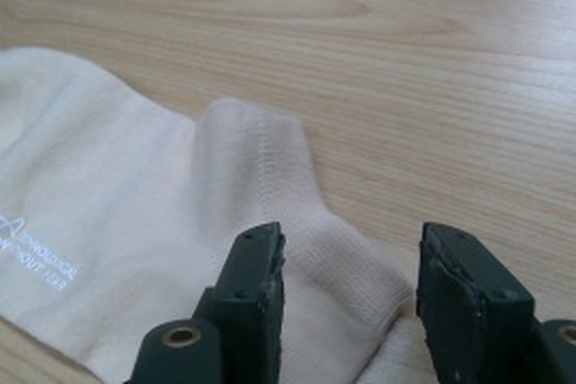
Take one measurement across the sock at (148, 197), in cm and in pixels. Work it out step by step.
True span ≈ 8.6 cm
Edge pixels: (50, 346), (209, 107)
Apparent span = √((209 − 50)² + (346 − 107)²) = 287 px
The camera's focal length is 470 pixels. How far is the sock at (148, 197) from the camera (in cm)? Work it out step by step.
Depth = focal length × true span ÷ apparent span = 470 × 8.6 ÷ 287 = 14.1 cm
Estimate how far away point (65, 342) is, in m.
0.125
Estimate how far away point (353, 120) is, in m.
0.152
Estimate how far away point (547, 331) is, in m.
0.068
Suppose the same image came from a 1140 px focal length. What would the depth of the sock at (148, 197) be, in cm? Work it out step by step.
Depth = focal length × true span ÷ apparent span = 1140 × 8.6 ÷ 287 = 34.2 cm
